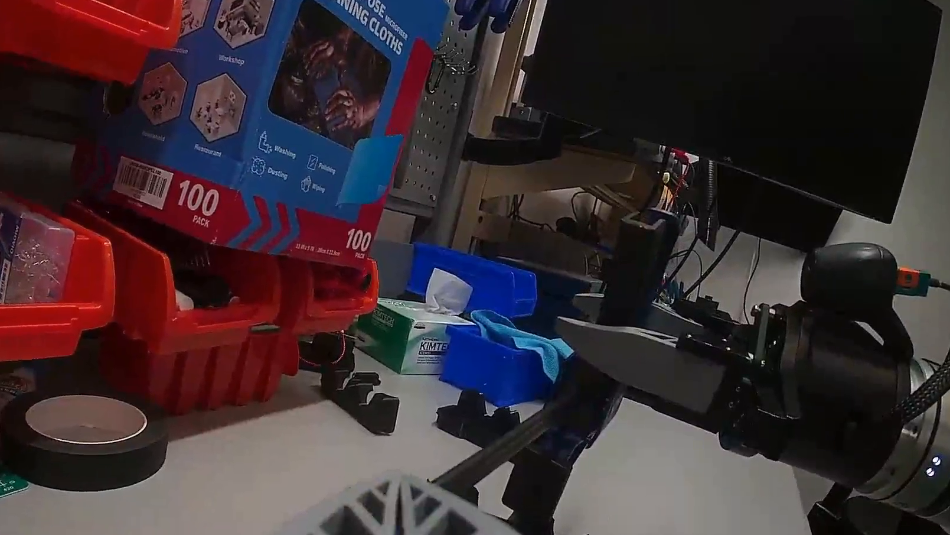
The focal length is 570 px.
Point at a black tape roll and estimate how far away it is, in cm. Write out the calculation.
Location: (67, 443)
Edges: (0, 440), (166, 444)
Span in pixels = √((166 − 0)² + (444 − 440)²) = 166 px
Actual span ≈ 10.2 cm
Depth = focal length × actual span ÷ span in pixels = 570 × 10.2 ÷ 166 = 35.0 cm
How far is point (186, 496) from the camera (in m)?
0.362
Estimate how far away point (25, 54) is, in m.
0.285
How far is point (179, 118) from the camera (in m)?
0.364
